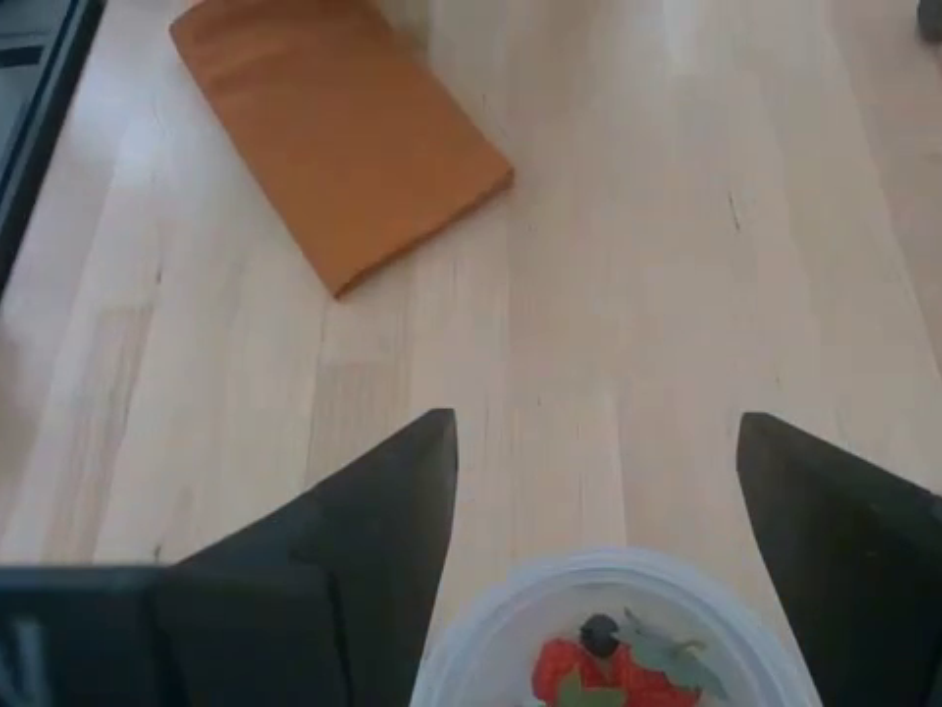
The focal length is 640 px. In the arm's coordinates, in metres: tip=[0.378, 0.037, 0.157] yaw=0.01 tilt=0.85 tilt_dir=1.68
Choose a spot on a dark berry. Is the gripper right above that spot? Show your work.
Dark berry: pixel (601, 641)
Where the gripper would land: (607, 552)
Offset right in the image ≈ -0.004 m
Offset up in the image ≈ -0.019 m
Image right, in the arm's axes = (cos(yaw), sin(yaw)) = (cos(0.01), sin(0.01)) = (1.000, 0.010)
Image up, in the arm's axes = (-sin(yaw), cos(yaw)) = (-0.010, 1.000)
Move = offset right × image right + offset up × image up = -0.004 × (1.000, 0.010) + (-0.019) × (-0.010, 1.000) = (-0.004, -0.019) m
Target = tip + move = (0.378, 0.037) + (-0.004, -0.019) = (0.374, 0.018) m
Distance to move = √((-0.004)² + (-0.019)²) = 0.019 m
Lined up (within 0.02 m)? 0.019 < 0.02, so yes
